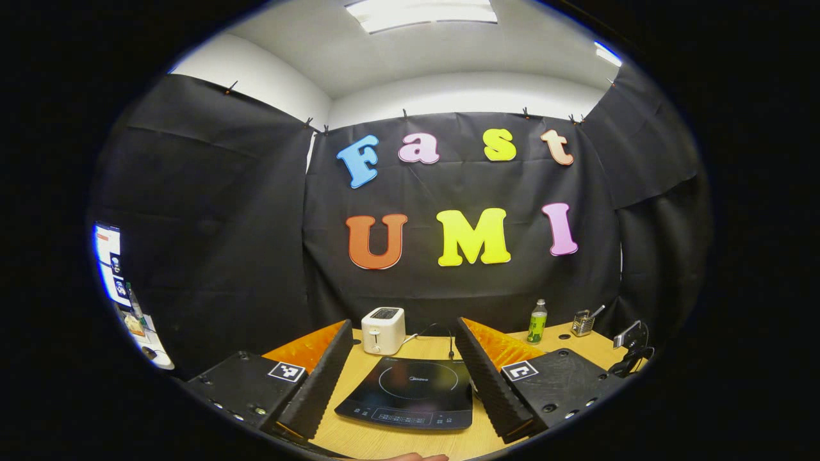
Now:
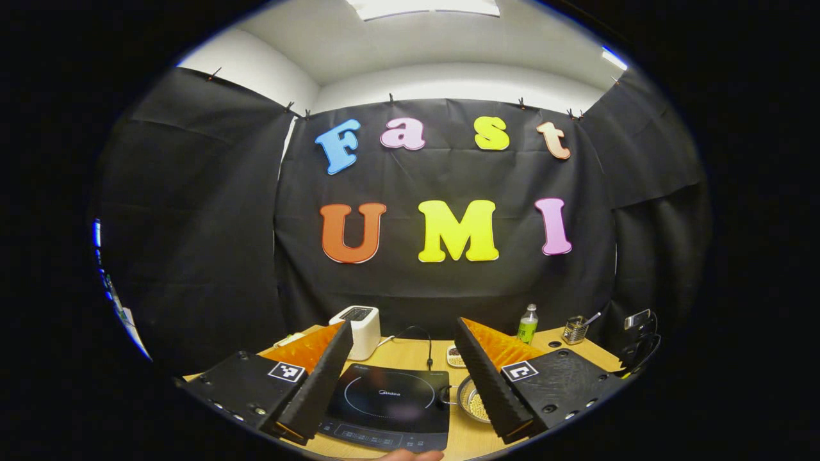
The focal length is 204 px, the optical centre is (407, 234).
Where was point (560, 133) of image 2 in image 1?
[563, 140]
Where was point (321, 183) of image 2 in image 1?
[345, 196]
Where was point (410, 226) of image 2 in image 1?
[430, 234]
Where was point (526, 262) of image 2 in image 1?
[537, 263]
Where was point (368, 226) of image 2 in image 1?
[391, 236]
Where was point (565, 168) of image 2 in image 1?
[569, 173]
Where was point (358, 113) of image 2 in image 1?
[375, 129]
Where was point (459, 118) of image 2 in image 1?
[469, 131]
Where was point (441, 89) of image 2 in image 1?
[449, 101]
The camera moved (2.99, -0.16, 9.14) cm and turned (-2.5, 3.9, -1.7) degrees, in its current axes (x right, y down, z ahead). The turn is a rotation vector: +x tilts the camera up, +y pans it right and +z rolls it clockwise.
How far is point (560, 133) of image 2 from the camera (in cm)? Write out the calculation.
Same point in image 1: (563, 140)
Lens distortion: too large to triangulate
Estimated depth: about 79.5 cm
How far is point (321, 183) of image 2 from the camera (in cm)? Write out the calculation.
Same point in image 1: (345, 196)
Lens distortion: too large to triangulate
Estimated depth: about 91.8 cm
